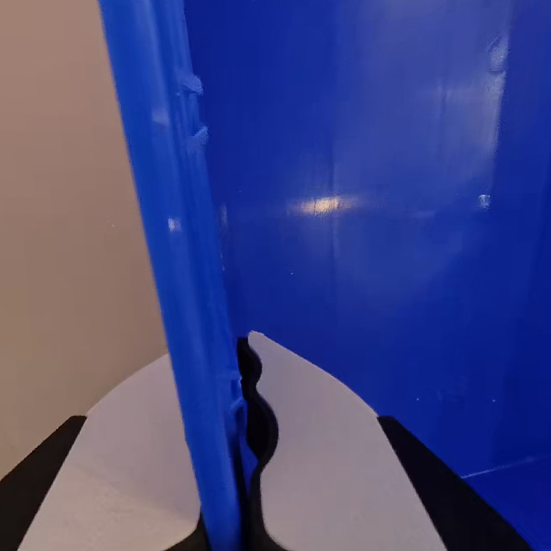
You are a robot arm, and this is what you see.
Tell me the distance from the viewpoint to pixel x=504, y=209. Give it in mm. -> 189
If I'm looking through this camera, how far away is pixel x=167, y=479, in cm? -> 7.2
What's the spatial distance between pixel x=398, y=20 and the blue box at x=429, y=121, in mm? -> 31
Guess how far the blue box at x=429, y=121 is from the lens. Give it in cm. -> 17.6
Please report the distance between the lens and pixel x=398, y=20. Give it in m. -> 0.167
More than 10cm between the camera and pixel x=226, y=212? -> Yes.
